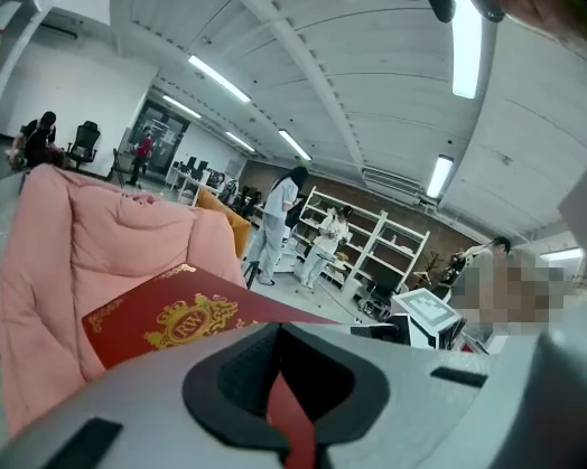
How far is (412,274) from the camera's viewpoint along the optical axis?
10.774 ft

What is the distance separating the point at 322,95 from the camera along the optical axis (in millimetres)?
2054

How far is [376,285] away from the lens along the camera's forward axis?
3.213 m

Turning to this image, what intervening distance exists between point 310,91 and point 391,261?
3.627 meters

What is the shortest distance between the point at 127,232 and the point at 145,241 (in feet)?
0.186

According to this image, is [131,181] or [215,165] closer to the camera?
[131,181]

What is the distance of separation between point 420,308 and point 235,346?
190mm

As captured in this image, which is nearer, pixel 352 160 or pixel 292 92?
pixel 292 92

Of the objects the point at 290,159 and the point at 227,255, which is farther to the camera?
the point at 290,159

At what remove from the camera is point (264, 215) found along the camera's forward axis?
212.3 centimetres

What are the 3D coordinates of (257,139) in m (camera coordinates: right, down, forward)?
(-1.121, -3.065, 4.966)

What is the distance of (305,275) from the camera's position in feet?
9.556

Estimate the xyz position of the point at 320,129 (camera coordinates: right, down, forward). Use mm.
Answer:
(602, -2223, 3272)

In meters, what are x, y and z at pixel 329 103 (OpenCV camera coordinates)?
(0.568, -1.955, 2.177)

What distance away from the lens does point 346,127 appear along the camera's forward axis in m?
2.701

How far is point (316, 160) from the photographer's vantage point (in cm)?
473.4

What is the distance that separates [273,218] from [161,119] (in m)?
4.959

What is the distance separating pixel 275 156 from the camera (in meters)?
4.982

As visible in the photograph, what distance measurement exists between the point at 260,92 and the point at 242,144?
230.2cm

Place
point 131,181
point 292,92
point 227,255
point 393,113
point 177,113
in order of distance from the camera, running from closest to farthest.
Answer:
point 227,255, point 393,113, point 292,92, point 131,181, point 177,113

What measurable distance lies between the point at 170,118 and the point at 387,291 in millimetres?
7169

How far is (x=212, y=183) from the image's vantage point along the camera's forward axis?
12.484 feet

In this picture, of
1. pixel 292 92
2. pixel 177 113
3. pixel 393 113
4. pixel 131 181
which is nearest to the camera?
pixel 393 113
